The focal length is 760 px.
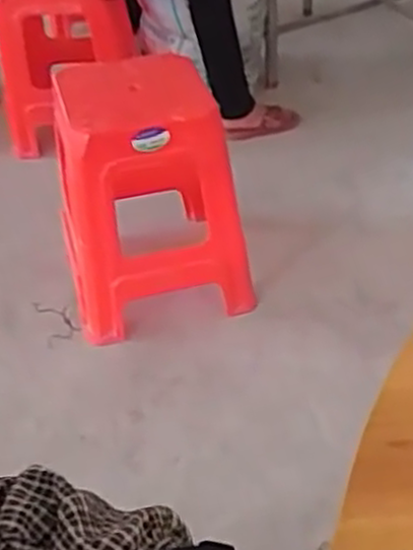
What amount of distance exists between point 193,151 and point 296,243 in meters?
0.495

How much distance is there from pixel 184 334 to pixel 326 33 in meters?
1.341

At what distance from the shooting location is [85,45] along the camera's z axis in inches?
88.96

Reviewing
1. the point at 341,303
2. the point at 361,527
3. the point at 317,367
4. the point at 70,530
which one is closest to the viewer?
the point at 70,530

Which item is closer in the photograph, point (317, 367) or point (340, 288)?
point (317, 367)

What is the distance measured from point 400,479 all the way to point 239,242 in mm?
1148

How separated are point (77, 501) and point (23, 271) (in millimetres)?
1474

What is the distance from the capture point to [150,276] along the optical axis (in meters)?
1.577

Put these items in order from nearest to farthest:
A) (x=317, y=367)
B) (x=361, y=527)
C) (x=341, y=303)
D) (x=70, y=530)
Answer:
(x=70, y=530), (x=361, y=527), (x=317, y=367), (x=341, y=303)

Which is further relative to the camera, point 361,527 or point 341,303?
point 341,303

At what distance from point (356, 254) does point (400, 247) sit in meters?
0.105

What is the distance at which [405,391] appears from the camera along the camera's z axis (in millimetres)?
509

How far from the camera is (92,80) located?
5.002ft

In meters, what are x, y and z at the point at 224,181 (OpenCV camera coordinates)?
(0.038, -0.175, 1.489)

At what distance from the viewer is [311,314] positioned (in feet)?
5.841

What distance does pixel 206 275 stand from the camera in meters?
1.598

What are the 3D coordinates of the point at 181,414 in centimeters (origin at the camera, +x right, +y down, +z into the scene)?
(-5.2, 29.4, 159.0)

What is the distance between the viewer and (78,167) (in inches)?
55.01

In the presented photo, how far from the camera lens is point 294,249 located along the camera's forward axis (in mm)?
1815

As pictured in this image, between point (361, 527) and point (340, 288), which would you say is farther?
point (340, 288)

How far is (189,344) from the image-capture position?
1620mm

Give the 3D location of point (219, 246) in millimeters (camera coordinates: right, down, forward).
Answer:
(30, -55, 1563)

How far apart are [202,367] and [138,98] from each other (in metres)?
0.551
